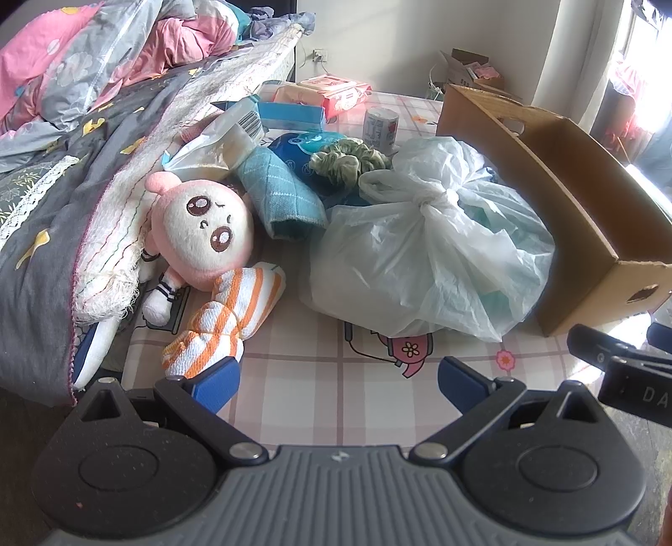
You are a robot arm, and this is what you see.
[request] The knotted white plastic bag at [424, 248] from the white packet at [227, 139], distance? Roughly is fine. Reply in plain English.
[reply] The segment joining the knotted white plastic bag at [424, 248] and the white packet at [227, 139] has a length of 22 centimetres.
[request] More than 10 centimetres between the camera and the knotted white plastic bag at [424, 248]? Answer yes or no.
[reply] yes
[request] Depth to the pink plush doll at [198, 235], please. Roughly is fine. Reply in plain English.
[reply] The range from the camera to the pink plush doll at [198, 235] is 22 centimetres.
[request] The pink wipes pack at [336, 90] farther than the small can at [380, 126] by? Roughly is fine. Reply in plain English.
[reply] In this image, the pink wipes pack at [336, 90] is behind the small can at [380, 126] by roughly 9 centimetres.
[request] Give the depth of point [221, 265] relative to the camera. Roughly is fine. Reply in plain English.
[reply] Point [221, 265] sits 24 centimetres from the camera.
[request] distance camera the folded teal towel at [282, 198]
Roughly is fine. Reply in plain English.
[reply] The distance between the camera and the folded teal towel at [282, 198] comes out to 25 centimetres.
